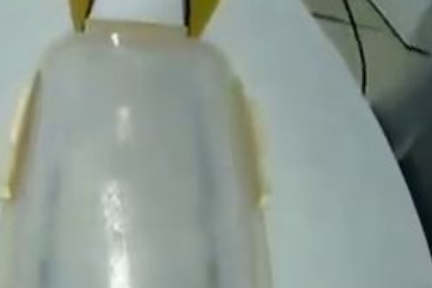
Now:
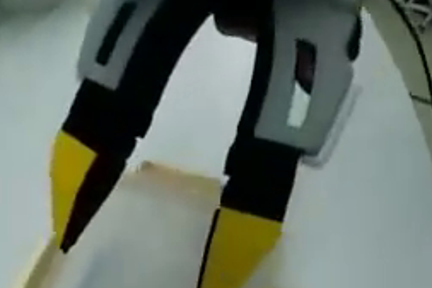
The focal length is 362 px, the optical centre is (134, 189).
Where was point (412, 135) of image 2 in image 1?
[302, 15]
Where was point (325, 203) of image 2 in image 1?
[243, 66]
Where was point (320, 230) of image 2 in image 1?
[246, 85]
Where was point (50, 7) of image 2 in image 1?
out of view
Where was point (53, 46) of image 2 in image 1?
out of view
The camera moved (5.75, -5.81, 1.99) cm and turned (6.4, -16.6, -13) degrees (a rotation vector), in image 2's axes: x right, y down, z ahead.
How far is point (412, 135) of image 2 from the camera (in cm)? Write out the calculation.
Match in image 1: (302, 15)
Lens distortion: too large to triangulate
Depth ≈ 29.7 cm
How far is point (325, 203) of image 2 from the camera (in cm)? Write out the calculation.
Match in image 1: (243, 66)
Lens distortion: too large to triangulate
Depth ≈ 25.9 cm
